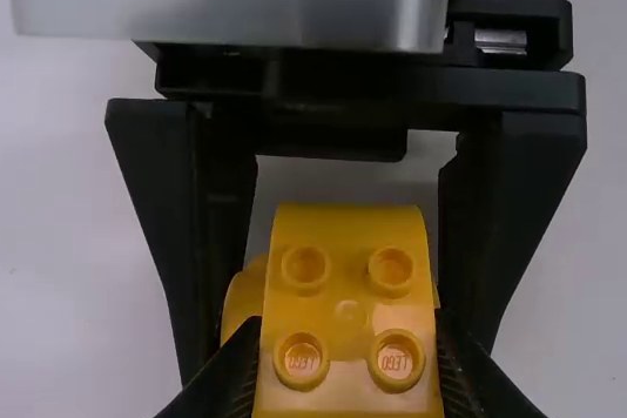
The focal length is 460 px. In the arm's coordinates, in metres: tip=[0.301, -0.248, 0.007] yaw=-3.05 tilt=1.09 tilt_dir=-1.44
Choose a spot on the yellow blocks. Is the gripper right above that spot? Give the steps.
Yellow blocks: at (349, 322)
Going straight down, the gripper lands at: (348, 339)
Gap right in the picture ≈ 0.001 m
Gap up in the picture ≈ 0.000 m
Picture right, in the arm's axes = (cos(yaw), sin(yaw)) = (cos(-3.05), sin(-3.05)) = (-0.996, -0.091)
Picture up, in the arm's axes = (-sin(yaw), cos(yaw)) = (0.091, -0.996)
Move = gap right × picture right + gap up × picture up = 0.001 × (-0.996, -0.091) + 0.000 × (0.091, -0.996) = (-0.001, 0.000) m
Target = tip + move = (0.301, -0.248) + (-0.001, 0.000) = (0.300, -0.248) m
Length of the move = √((-0.001)² + 0.000²) = 0.001 m
Lined up (within 0.02 m)? 0.001 < 0.02, so yes
